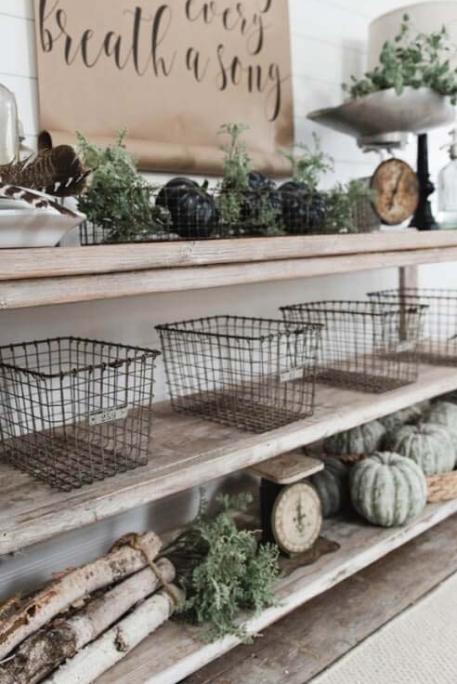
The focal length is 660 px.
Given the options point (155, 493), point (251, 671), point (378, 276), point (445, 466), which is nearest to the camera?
point (155, 493)

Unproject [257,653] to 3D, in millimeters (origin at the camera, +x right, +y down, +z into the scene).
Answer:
(59, 635, 1395)

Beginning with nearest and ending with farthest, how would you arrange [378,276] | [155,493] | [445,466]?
[155,493] < [445,466] < [378,276]

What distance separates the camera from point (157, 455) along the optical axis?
122 cm

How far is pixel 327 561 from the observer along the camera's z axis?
4.89 ft

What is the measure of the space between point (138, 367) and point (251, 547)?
0.46 m

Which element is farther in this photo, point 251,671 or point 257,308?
point 257,308

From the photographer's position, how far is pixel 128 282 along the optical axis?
972mm

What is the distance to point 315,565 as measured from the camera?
4.83 ft

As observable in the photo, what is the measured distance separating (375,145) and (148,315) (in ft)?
2.80

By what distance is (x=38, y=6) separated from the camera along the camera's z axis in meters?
1.37

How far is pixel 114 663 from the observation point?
45.8 inches

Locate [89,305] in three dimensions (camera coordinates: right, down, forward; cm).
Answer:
(-33, -9, 155)

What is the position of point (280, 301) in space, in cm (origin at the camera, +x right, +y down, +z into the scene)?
(15, -12, 200)

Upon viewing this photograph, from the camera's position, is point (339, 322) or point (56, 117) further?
point (339, 322)

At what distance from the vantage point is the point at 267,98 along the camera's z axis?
185cm

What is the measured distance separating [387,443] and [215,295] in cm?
64

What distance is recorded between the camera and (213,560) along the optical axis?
51.9 inches

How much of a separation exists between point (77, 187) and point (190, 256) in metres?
0.22

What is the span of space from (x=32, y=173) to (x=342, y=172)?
1374mm

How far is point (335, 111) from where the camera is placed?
5.95ft

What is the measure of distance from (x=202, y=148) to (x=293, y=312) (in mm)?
549

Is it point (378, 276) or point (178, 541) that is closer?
point (178, 541)
